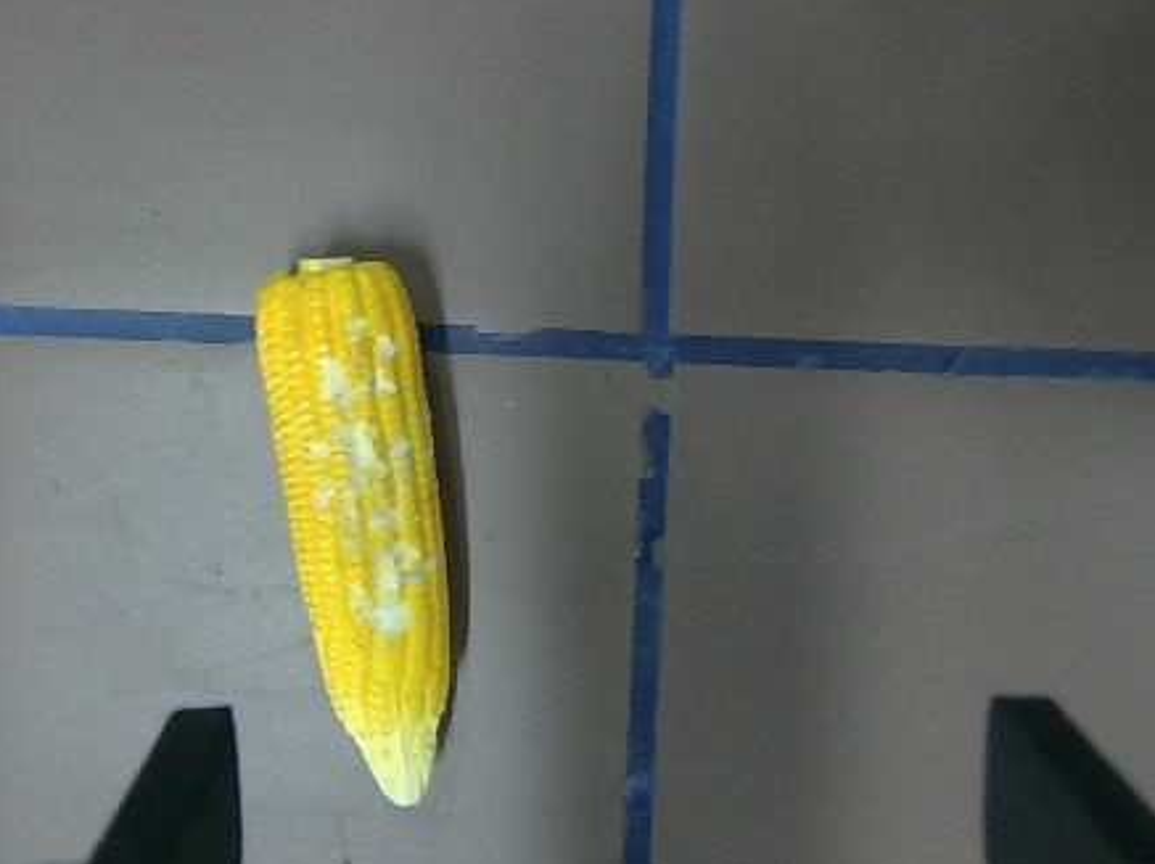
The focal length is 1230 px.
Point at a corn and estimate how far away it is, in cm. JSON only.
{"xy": [336, 328], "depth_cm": 37.9}
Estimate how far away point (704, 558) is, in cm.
42.9
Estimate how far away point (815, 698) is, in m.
0.433
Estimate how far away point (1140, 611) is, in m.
0.429
